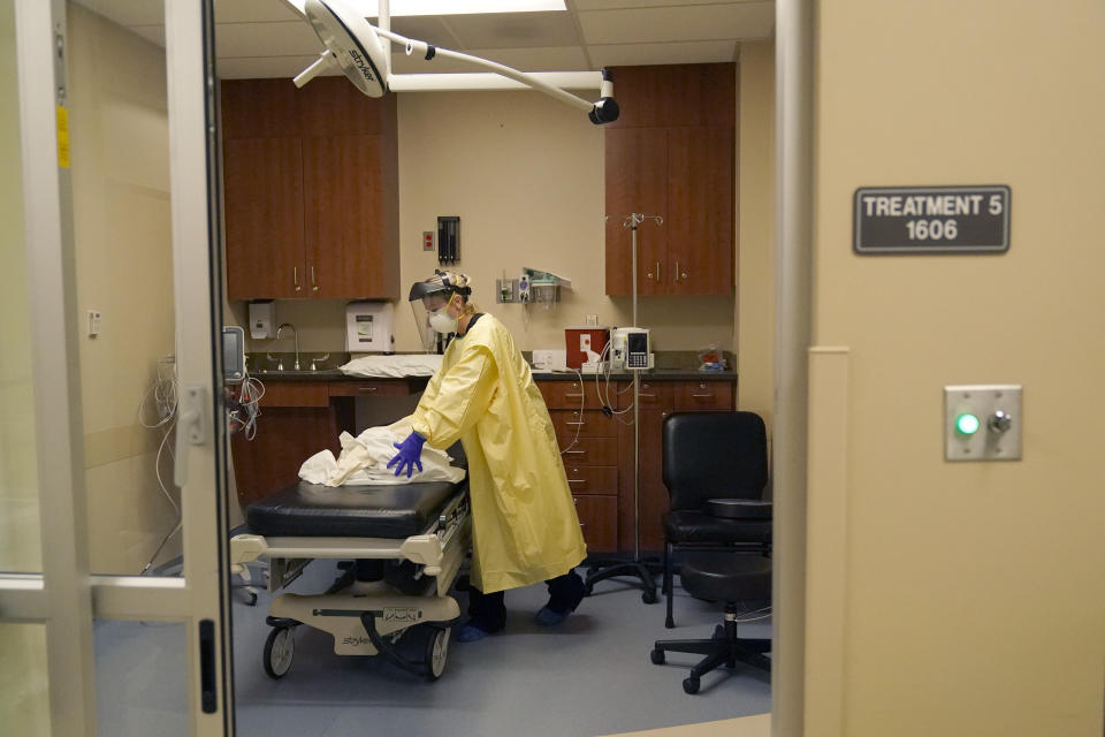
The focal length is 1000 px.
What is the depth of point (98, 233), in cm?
244.1
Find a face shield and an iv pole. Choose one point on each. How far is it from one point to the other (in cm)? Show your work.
Face shield: pixel (428, 308), depth ~ 420.3 cm
Iv pole: pixel (634, 564), depth ~ 489.3 cm
Gap across the image ~ 151.9 cm
Depth gap = 489.3 - 420.3 = 69.0 cm
Straight-line distance = sqrt(gap across the image**2 + depth gap**2) = sqrt(151.9**2 + 69.0**2) = 166.8 cm
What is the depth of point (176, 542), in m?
2.38
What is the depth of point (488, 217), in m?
5.78
